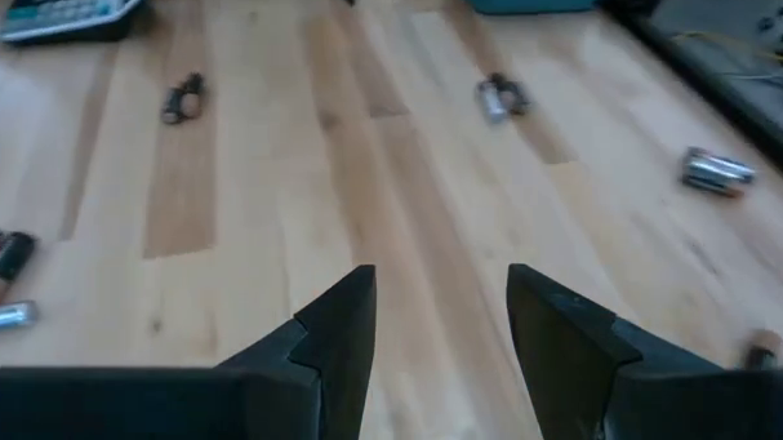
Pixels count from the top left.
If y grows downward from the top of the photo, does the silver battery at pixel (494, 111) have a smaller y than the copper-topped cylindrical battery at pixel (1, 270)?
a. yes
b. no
a
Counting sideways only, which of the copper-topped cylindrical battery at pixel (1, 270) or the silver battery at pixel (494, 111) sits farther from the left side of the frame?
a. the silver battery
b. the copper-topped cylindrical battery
a
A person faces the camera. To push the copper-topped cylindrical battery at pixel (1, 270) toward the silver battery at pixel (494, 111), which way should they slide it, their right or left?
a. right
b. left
b
